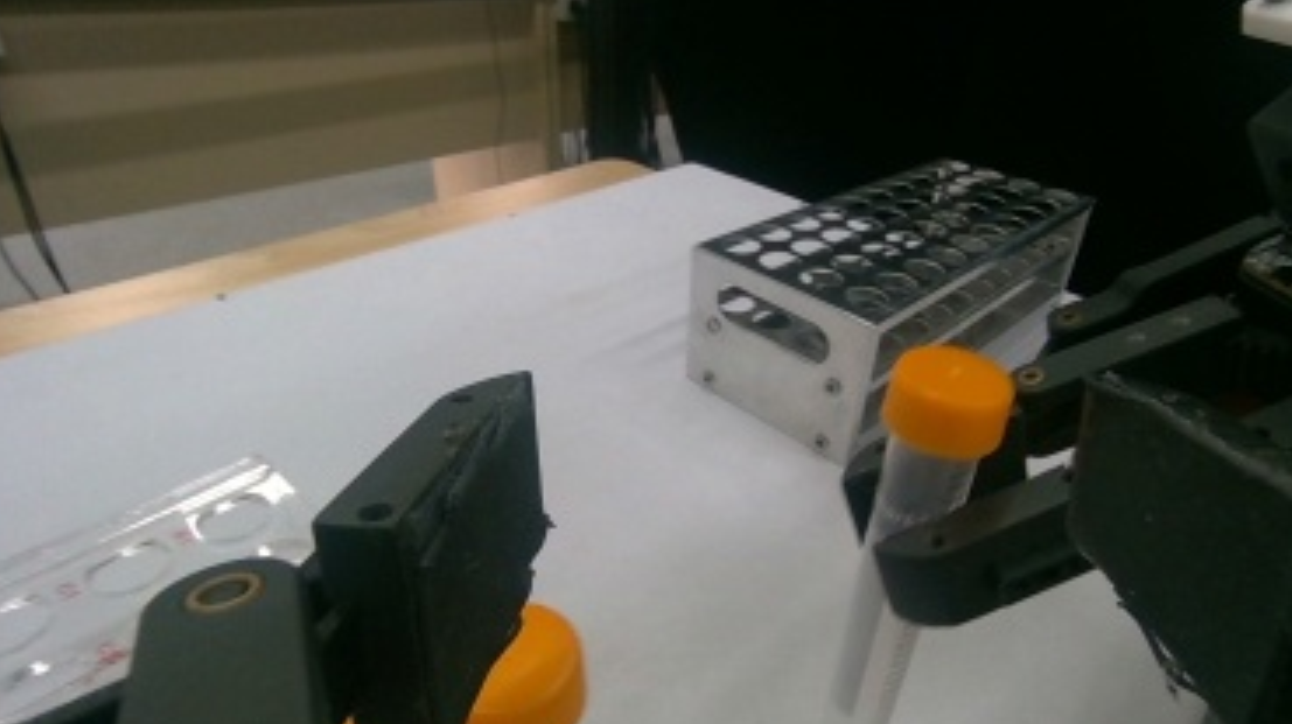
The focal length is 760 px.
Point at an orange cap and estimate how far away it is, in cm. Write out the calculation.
Pixel: (947, 403)
Opposite edges: (889, 385), (1007, 418)
Size in the image = √((1007 − 889)² + (418 − 385)²) = 123 px
Actual size ≈ 2.1 cm
Distance from the camera = focal length × actual size ÷ size in the image = 760 × 2.1 ÷ 123 = 13.0 cm
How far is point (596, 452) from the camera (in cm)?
34.0
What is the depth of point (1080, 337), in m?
0.171
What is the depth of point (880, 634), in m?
0.155
